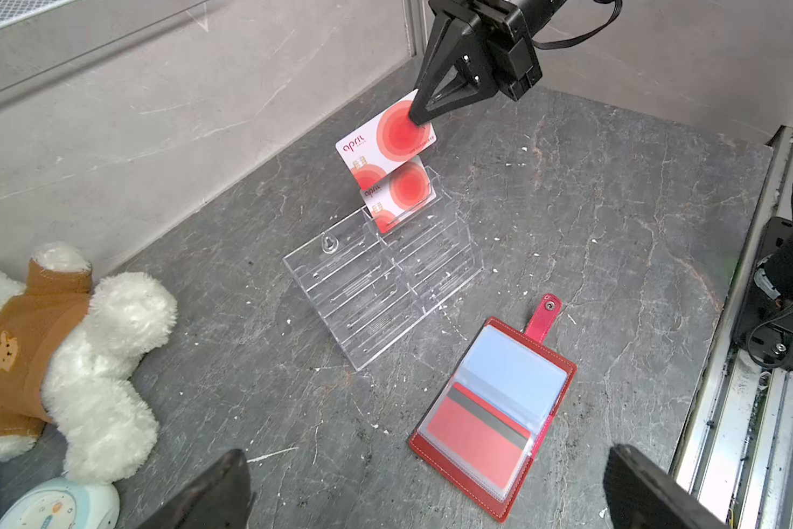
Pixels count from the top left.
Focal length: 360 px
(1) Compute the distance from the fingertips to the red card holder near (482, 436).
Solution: It's 27.3 centimetres.
